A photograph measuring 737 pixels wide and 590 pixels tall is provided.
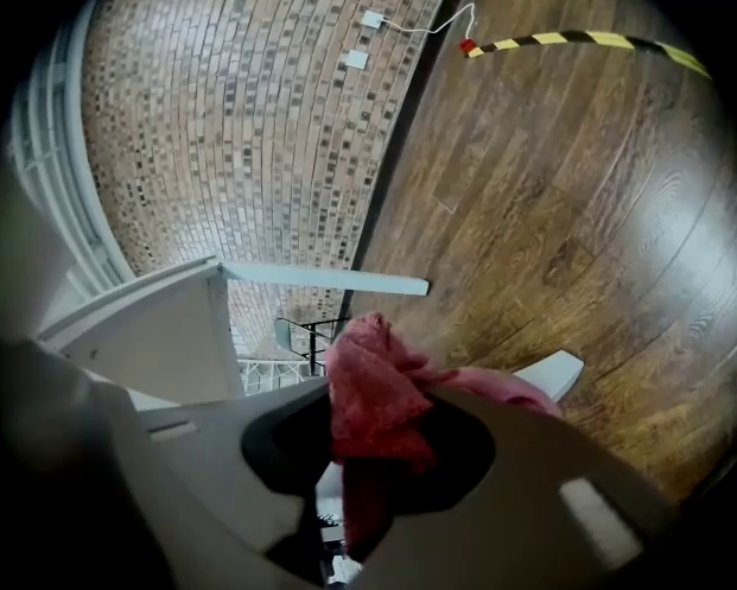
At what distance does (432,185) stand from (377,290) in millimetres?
483

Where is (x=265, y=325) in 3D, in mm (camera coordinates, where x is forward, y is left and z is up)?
(2018, 1269, -385)

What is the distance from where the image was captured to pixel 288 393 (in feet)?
0.251

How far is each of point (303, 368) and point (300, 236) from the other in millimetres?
2542

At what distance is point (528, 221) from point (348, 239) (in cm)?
118.2

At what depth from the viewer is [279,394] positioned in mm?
74

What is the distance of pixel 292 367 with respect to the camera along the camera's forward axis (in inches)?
113.08

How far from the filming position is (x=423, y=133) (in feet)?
2.189

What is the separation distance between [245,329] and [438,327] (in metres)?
2.332

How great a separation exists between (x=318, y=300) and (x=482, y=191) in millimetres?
1692

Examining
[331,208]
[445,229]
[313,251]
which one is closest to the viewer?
[445,229]

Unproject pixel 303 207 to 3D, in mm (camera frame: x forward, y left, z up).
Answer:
(1077, 435, 582)

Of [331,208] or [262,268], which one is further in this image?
[331,208]

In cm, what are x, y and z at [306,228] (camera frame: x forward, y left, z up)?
(120.2, 44.5, 47.7)

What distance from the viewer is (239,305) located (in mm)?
1674

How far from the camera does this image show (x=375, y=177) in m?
1.002

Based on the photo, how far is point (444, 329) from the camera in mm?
561

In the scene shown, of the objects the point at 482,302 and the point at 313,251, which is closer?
the point at 482,302

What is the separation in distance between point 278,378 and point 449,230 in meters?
3.477

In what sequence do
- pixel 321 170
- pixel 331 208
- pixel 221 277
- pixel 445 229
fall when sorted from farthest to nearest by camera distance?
1. pixel 331 208
2. pixel 321 170
3. pixel 445 229
4. pixel 221 277

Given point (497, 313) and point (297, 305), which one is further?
point (297, 305)

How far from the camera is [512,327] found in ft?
1.109

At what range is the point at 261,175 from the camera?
0.859 m
